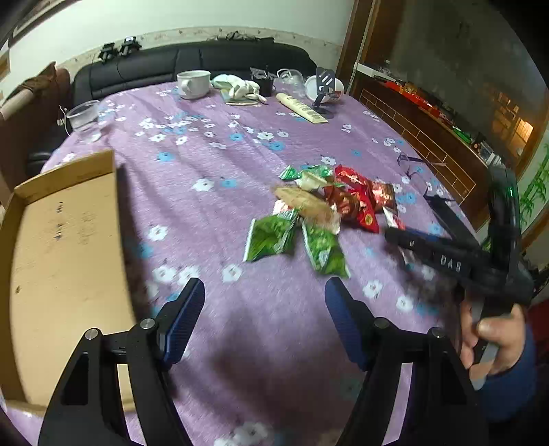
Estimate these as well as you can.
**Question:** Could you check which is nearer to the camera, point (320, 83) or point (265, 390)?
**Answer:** Point (265, 390)

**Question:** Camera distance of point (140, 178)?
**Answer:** 24.7 centimeters

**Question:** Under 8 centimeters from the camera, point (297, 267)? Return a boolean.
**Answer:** False

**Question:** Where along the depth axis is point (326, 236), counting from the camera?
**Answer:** 19.7 centimeters

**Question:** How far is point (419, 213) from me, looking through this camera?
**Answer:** 28.6 centimeters

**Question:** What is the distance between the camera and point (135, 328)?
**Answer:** 7.0 centimeters

